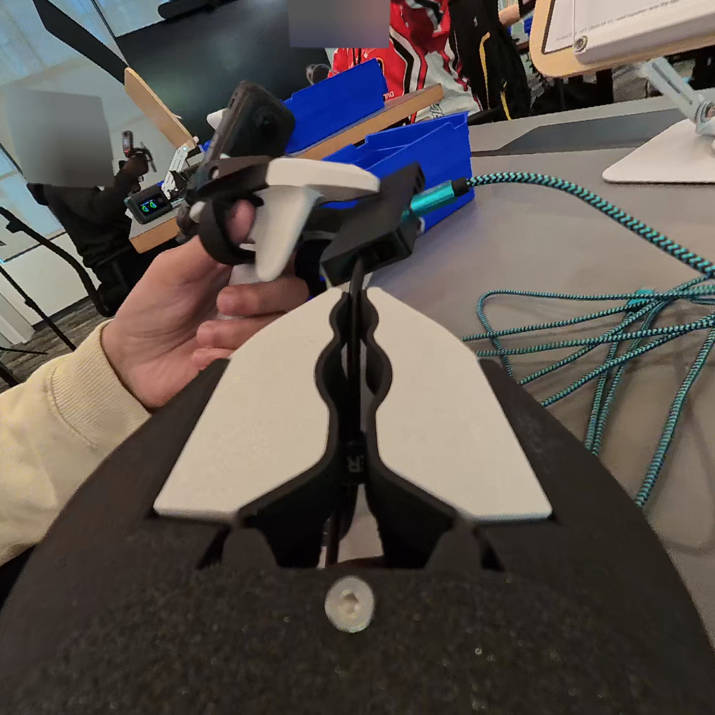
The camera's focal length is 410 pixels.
Q1. How far is the teal metal plug at (429, 199) from where the picture was taken? [cm]
A1. 14.7 centimeters.

Q2. Give me the depth of pixel (297, 316). [cm]
A2. 10.9 centimeters.

Q3. Of pixel (491, 14) and the hub at (369, 227), which one is farther from the camera?
A3. Pixel (491, 14).

Q4. Pixel (56, 478) is further than pixel (696, 360) by how much? [cm]
A4. 7.3 centimeters.

Q5. What distance is pixel (640, 155) from the camera at? [cm]
A5. 41.3 centimeters.

Q6. What is the distance between the camera and pixel (102, 71)? [cm]
A6. 392.8 centimeters.

